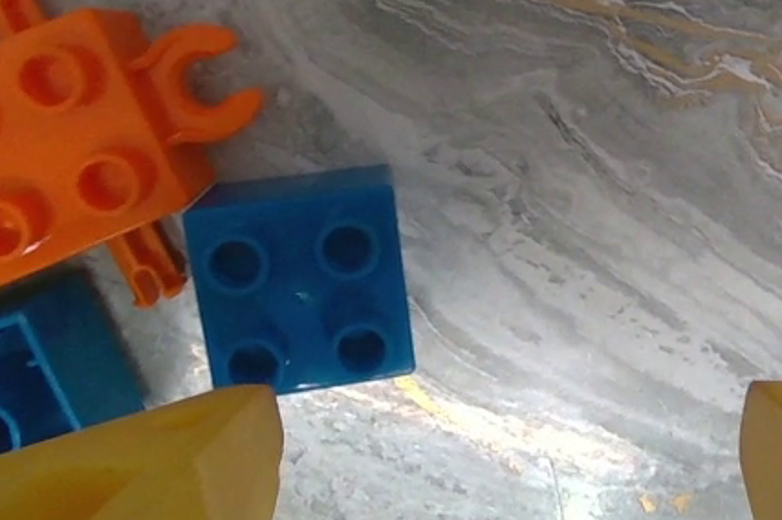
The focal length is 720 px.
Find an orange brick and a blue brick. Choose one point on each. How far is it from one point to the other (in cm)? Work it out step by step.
Orange brick: at (32, 154), depth ≈ 10.1 cm
Blue brick: at (297, 281), depth ≈ 10.9 cm
Offset in the image plane ≈ 4.0 cm
Depth offset = 10.9 - 10.1 = 0.8 cm
Total distance = sqrt(offset in the image plane^2 + depth offset^2) = sqrt(4.0^2 + 0.8^2) = 4.1 cm
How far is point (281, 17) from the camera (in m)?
0.12
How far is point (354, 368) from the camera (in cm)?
11.1
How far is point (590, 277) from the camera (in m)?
0.14
